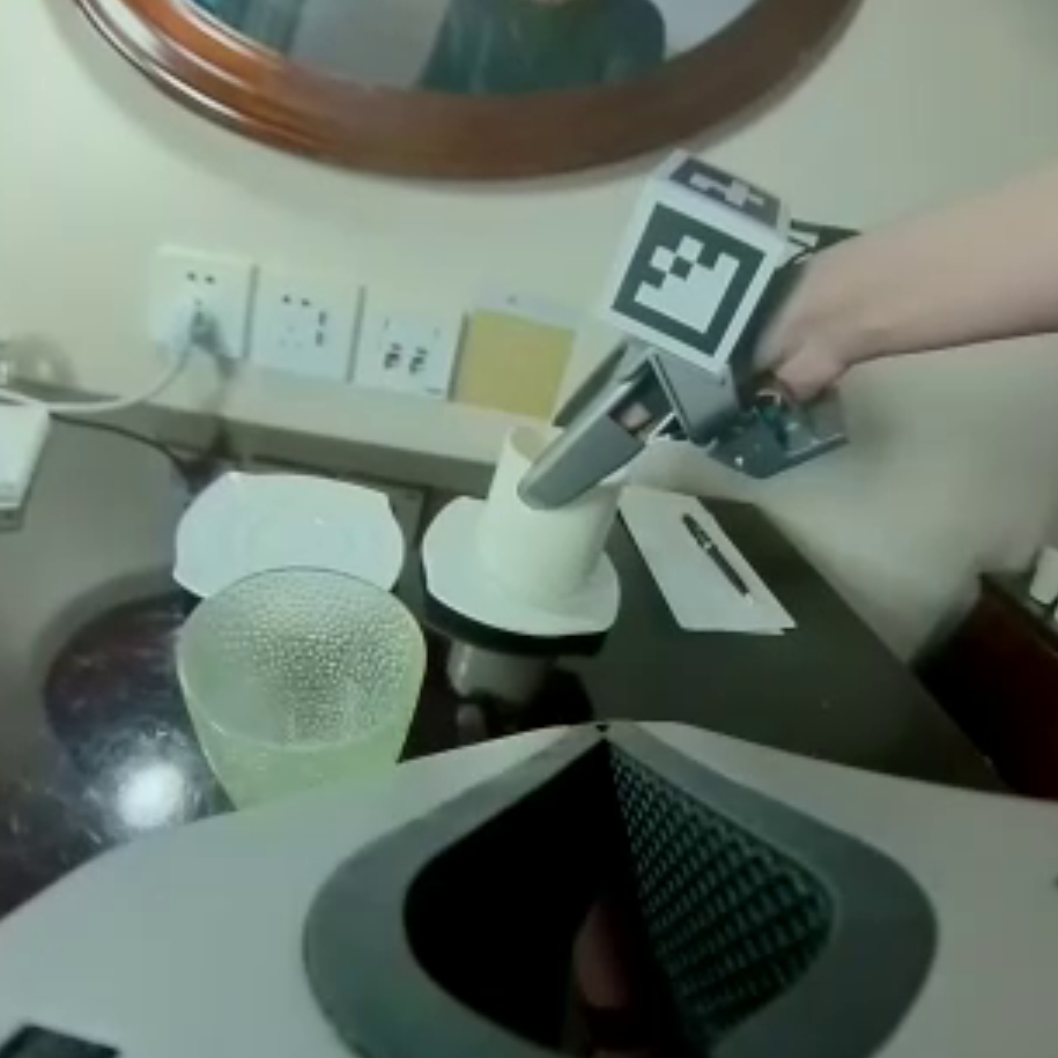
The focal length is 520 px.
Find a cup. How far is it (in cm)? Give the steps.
Location: (532, 553)
Opposite edges: (489, 499), (604, 537)
Span in the image = sqrt((604 - 489)**2 + (537 - 499)**2) = 121 px
Actual span ~ 7.7 cm
Depth = focal length * actual span / span in the image = 520 * 7.7 / 121 = 33.1 cm
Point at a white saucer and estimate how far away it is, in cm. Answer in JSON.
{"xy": [248, 525], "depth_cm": 30.2}
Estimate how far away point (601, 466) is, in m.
0.28
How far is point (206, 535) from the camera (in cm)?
27.6
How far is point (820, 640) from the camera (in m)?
0.42
